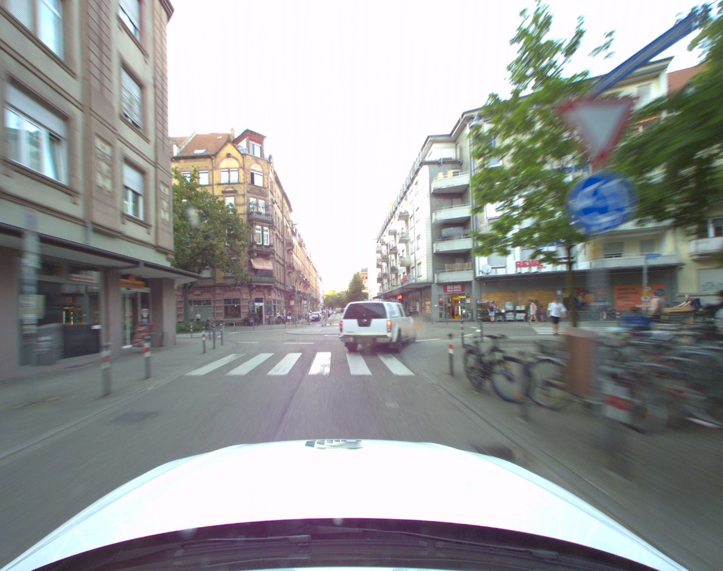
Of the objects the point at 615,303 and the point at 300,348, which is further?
the point at 615,303

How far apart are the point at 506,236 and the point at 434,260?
2154 centimetres

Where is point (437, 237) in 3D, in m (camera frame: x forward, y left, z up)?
(32.92, -6.78, 4.27)

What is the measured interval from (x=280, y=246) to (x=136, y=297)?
33.8 metres

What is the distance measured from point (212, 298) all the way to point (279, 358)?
29170mm

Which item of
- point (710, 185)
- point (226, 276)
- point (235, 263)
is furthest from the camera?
point (226, 276)

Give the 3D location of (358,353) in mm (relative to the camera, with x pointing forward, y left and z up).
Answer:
(11248, 166, -2232)

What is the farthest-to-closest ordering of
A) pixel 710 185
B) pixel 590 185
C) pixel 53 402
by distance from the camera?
pixel 710 185, pixel 53 402, pixel 590 185

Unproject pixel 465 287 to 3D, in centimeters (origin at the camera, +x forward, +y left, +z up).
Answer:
(3158, -899, -31)

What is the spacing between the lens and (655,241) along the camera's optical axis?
90.5 feet

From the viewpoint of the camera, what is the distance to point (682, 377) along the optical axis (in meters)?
4.33

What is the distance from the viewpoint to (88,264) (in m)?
9.68

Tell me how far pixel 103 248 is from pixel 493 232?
39.9 ft

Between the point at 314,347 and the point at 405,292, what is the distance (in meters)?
32.5

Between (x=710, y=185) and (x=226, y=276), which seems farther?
(x=226, y=276)

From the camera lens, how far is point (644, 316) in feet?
24.2

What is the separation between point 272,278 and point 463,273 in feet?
65.7

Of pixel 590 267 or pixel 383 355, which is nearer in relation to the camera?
pixel 383 355

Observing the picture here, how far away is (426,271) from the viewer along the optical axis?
3309 cm

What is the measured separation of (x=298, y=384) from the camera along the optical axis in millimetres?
6909

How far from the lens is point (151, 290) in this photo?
1397 cm

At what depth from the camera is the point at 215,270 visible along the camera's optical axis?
1432 inches

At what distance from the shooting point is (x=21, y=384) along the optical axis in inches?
253
